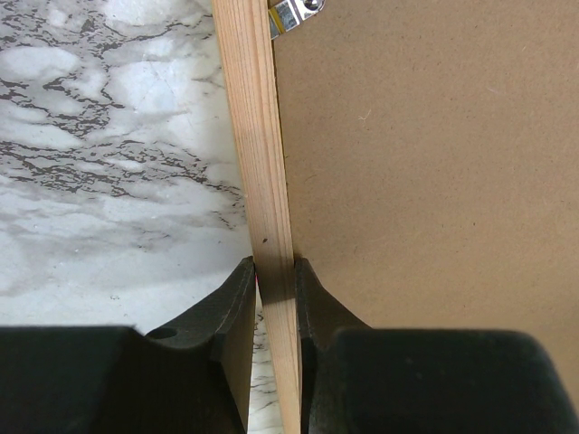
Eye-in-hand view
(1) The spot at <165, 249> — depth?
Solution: 5.8 in
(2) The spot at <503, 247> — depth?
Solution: 6.8 in
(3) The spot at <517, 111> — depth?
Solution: 5.5 in
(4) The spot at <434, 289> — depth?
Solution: 7.0 in
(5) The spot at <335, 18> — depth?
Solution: 4.5 in
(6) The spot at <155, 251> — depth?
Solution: 5.8 in
